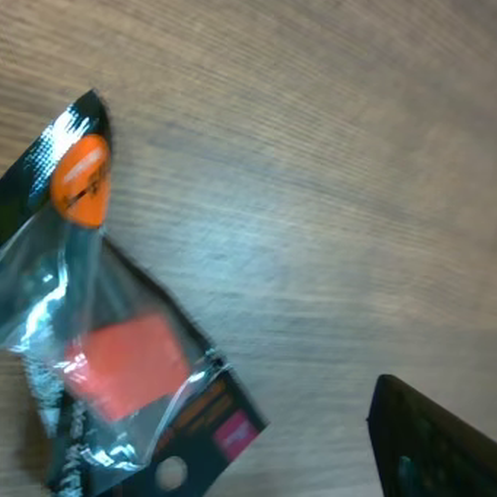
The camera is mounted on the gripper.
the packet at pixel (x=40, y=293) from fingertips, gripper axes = left: 1.2 inches, up: 0.6 inches, forward: 0.6 inches
